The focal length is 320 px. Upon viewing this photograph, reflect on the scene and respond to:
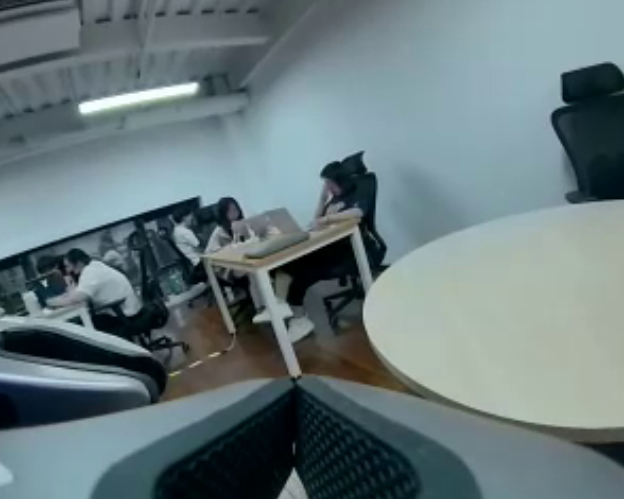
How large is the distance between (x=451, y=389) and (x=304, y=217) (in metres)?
3.00

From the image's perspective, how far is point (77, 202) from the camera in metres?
3.07

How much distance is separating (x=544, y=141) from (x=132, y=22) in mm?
2811

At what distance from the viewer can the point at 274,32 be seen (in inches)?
95.11

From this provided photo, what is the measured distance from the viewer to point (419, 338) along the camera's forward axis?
1.695 ft

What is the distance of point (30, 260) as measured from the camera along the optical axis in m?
2.85

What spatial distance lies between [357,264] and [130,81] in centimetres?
297.7

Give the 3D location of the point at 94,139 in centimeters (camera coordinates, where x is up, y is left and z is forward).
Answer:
(121.0, 245.3, 306.1)

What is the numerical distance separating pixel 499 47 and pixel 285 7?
1.75 meters

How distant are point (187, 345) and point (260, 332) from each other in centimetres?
56.4

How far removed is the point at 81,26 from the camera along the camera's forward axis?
1672 millimetres

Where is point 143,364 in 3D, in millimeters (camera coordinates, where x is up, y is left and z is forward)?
(-57, 81, 141)

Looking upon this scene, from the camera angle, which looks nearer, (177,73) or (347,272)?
(347,272)

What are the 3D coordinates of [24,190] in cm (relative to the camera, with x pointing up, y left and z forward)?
(58.9, 312.6, 273.9)

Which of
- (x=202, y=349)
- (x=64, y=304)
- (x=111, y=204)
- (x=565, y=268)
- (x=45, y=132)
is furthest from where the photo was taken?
(x=111, y=204)

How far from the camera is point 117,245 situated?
3.42 metres

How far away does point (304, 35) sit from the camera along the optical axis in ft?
7.59

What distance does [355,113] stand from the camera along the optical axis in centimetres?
226.4

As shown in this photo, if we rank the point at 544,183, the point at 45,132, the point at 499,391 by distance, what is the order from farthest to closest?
1. the point at 45,132
2. the point at 544,183
3. the point at 499,391

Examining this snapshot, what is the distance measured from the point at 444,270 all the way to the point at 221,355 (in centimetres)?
169.8

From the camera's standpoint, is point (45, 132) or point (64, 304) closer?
point (64, 304)

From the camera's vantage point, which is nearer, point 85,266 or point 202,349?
point 85,266

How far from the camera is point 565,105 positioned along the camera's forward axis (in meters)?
1.21
